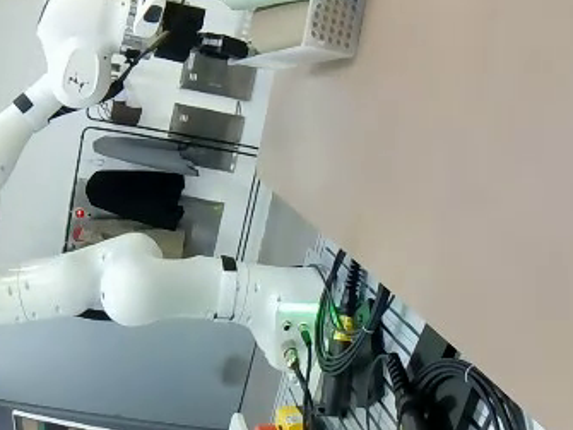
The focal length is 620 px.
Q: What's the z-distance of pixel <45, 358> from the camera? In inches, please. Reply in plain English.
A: Its depth is about 153.0in.
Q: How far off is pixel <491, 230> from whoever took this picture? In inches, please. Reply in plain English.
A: Looks like 15.9in.
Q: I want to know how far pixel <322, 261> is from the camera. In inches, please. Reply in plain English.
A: 43.6in or so.
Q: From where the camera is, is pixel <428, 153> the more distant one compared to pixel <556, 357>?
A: Yep
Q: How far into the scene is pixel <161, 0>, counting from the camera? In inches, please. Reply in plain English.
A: Looks like 33.2in.
